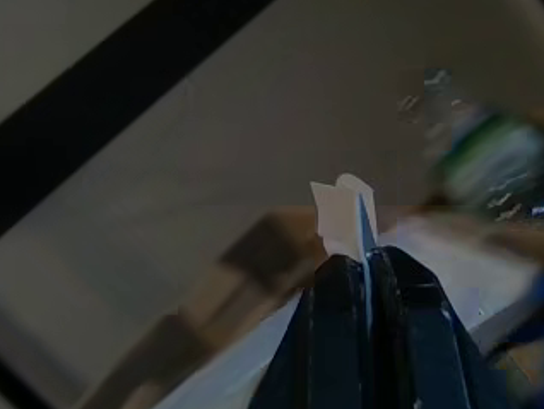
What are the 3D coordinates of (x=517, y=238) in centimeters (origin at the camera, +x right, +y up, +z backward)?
(11.4, -1.6, -32.0)

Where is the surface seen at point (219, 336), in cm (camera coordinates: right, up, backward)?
(-3.2, -8.1, -43.0)

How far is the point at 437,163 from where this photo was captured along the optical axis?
1.432 feet

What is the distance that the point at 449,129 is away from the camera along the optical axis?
0.439 metres

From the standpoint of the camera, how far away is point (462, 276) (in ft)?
1.029

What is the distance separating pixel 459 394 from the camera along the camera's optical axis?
0.250 ft

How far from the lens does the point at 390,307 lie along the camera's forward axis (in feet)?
0.297

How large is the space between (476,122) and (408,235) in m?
0.108

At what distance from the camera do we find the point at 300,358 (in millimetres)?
84

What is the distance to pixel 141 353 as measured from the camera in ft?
1.431

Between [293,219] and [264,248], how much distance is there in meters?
0.028

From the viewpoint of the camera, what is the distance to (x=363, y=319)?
0.298 ft

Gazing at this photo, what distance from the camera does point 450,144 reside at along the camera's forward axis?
434 mm

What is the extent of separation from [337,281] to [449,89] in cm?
37.8

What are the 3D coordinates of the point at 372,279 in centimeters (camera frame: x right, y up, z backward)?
(1.5, -1.1, -10.1)
